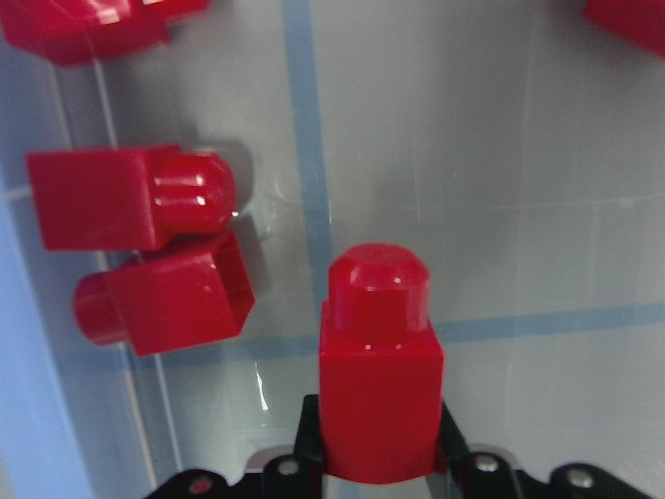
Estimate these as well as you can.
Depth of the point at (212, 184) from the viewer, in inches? ~6.7 inches
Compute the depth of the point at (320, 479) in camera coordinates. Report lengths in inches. ~4.4 inches
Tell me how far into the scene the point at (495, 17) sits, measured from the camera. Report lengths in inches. ~7.4 inches
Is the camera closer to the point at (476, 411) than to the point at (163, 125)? no
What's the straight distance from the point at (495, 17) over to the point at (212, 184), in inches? ~5.0 inches
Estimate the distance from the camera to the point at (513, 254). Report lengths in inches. ~8.4 inches
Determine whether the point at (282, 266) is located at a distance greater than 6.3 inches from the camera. yes
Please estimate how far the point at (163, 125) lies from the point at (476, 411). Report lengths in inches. ~7.6 inches
